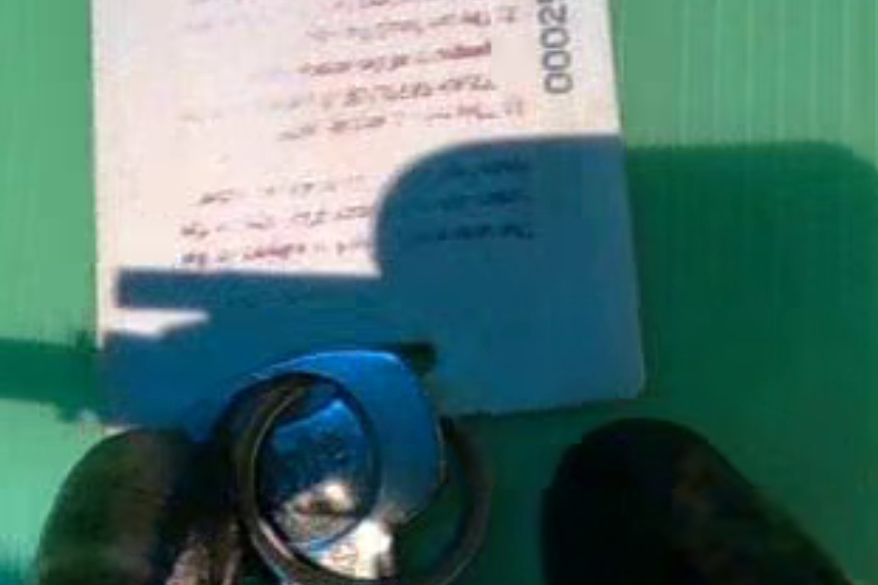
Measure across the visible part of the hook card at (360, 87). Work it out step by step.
Actual size: about 5.2 cm
Opposite edges: (95, 93), (615, 83)
Apparent size = sqrt((615 - 95)^2 + (93 - 83)^2) = 520 px
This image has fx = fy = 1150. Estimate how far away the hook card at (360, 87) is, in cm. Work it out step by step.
Distance = focal length * actual size / apparent size = 1150 * 5.2 / 520 = 11.5 cm
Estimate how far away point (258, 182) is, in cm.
11.4
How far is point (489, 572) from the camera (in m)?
0.108
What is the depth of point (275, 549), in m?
0.112
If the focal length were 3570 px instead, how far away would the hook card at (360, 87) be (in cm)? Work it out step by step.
Distance = focal length * actual size / apparent size = 3570 * 5.2 / 520 = 35.7 cm
